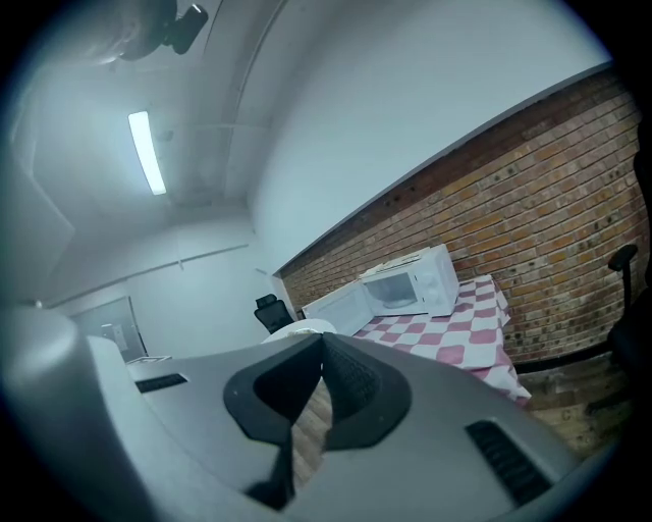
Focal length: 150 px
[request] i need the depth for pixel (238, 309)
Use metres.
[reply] 2.320
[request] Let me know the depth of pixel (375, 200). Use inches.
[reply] 40.9
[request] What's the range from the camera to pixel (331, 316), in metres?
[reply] 0.701
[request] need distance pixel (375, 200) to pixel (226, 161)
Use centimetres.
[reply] 222.3
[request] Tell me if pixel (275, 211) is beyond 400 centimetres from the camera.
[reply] No
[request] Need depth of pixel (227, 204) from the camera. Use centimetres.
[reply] 269.3
